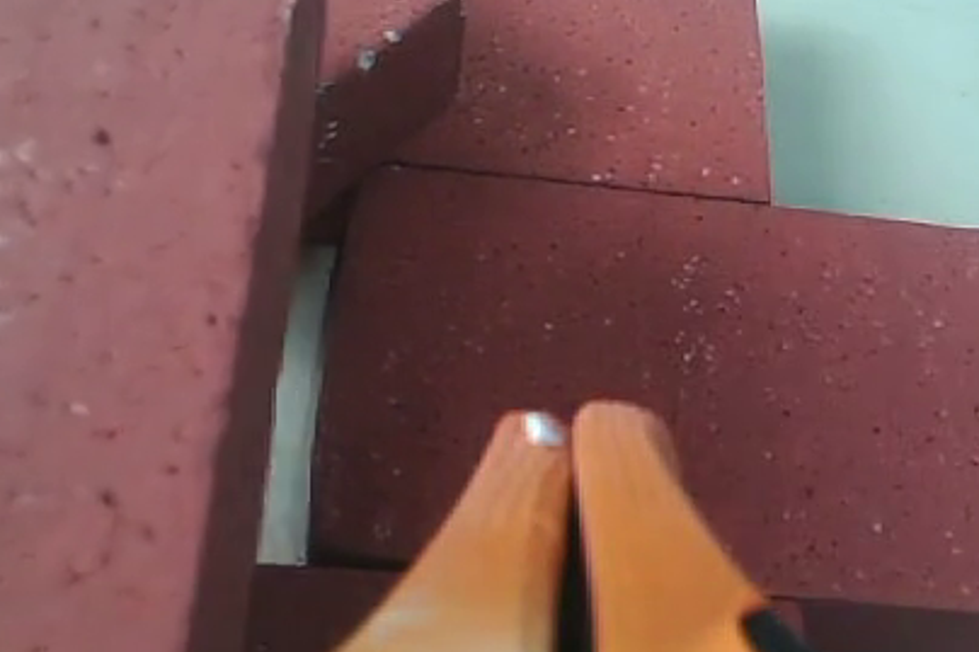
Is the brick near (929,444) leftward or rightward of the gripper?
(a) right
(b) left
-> a
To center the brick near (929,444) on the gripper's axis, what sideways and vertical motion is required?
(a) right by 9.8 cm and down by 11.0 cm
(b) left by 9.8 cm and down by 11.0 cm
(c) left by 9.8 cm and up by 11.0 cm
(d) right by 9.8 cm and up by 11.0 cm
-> a
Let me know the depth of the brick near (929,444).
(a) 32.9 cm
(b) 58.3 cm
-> a
